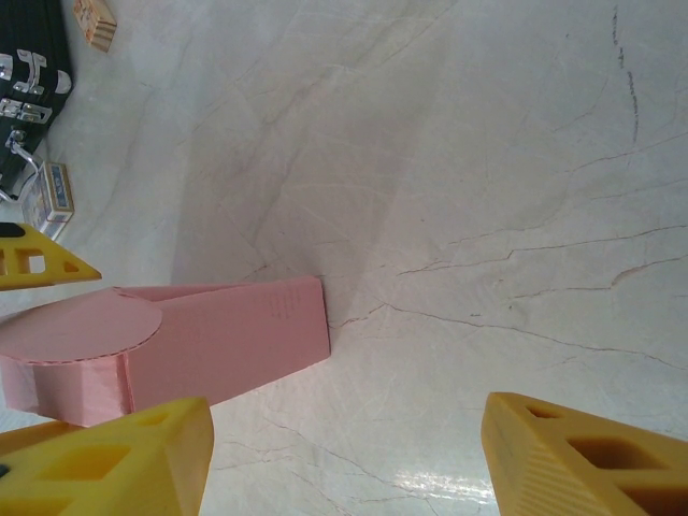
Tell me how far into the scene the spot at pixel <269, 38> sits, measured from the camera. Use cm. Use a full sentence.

Along the camera's viewing axis, the spot at pixel <269, 38> is 24.2 cm out.

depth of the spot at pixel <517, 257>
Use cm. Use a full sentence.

The camera is separated from the spot at pixel <517, 257> by 15.8 cm.

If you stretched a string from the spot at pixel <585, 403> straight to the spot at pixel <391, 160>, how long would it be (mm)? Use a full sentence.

The distance separating the spot at pixel <585, 403> and the spot at pixel <391, 160> is roughly 122 mm.

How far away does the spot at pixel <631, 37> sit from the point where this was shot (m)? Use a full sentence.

The z-distance from the camera to the spot at pixel <631, 37> is 0.136 m.

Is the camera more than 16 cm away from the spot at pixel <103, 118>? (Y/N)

Y.

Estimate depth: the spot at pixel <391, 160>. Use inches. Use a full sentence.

The distance between the lens and the spot at pixel <391, 160> is 7.6 in.

